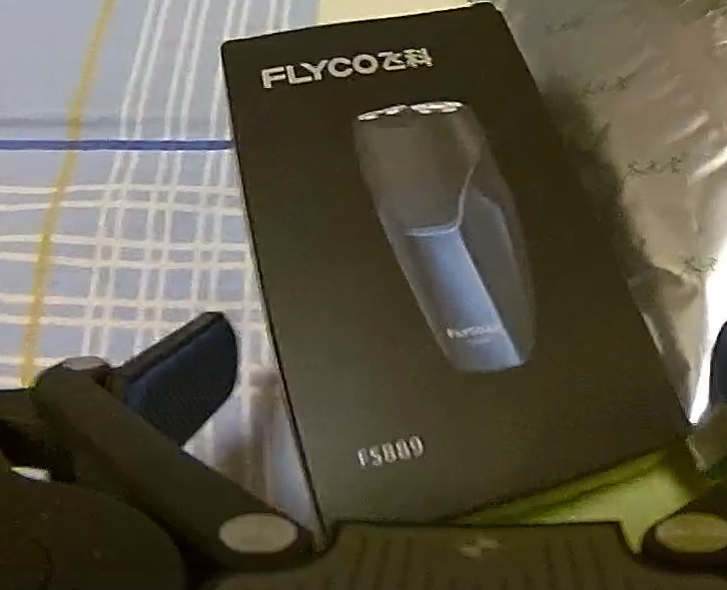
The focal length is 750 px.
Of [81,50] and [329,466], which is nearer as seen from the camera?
[329,466]

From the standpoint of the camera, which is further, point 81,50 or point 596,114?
point 81,50

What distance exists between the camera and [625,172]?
0.18 m

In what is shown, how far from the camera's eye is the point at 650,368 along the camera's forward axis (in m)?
0.15

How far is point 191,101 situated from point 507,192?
0.11 m

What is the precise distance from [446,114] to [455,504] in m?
0.09

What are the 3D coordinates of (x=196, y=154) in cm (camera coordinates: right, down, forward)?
(-5.1, -4.0, 21.7)

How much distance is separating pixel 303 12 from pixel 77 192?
99 mm

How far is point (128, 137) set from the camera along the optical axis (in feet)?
0.71

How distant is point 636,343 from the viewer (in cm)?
15.4

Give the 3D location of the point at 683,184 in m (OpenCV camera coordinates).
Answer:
(0.078, -0.026, 0.169)

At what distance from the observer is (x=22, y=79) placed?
22.1cm

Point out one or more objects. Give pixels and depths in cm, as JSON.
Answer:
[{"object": "bag", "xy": [716, 147], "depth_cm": 16.7}, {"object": "black FLYCO shaver box", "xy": [437, 247], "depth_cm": 16.0}]

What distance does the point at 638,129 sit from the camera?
0.18m

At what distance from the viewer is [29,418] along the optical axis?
0.09m

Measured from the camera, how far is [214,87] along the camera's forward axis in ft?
0.74

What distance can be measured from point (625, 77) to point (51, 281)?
169 mm

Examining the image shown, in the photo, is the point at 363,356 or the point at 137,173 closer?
the point at 363,356
